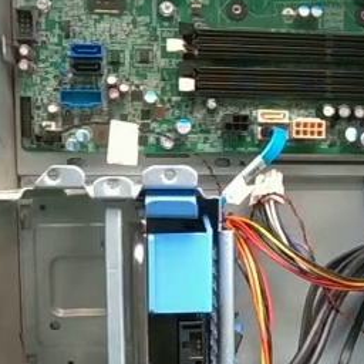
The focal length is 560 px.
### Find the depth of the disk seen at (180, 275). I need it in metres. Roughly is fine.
0.18 metres

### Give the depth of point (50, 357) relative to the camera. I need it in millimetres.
335 millimetres

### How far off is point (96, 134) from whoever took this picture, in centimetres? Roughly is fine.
32 centimetres

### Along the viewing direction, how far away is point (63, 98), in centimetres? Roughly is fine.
32 centimetres

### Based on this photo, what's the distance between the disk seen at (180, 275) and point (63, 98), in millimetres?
168 millimetres

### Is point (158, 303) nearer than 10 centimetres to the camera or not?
nope

